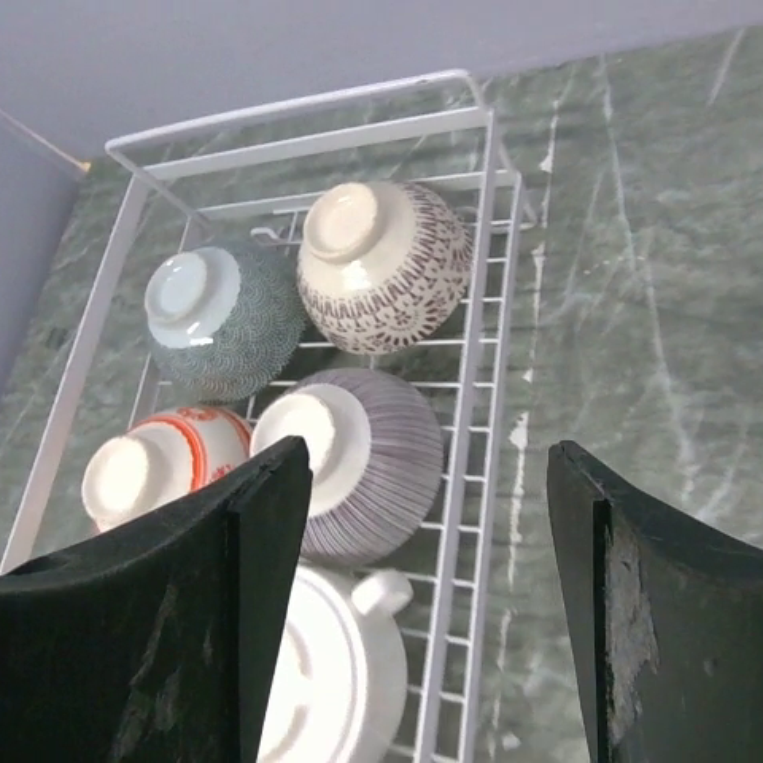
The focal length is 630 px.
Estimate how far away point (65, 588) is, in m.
0.061
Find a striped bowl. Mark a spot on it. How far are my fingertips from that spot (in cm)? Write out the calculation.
Where the fingertips would meet: at (439, 447), depth ≈ 14.9 cm
Striped bowl: at (367, 428), depth ≈ 31.0 cm
Ahead = object depth − fingertip depth = 31.0 − 14.9 = 16.1 cm
Right of the fingertips ≈ -3.9 cm
Down from the fingertips ≈ 0.9 cm
Total distance = √(ahead² + right² + down²) = √(16.1² + (-3.9)² + 0.9²) = 16.6 cm
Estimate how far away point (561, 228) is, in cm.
41.3
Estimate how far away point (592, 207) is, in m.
0.410
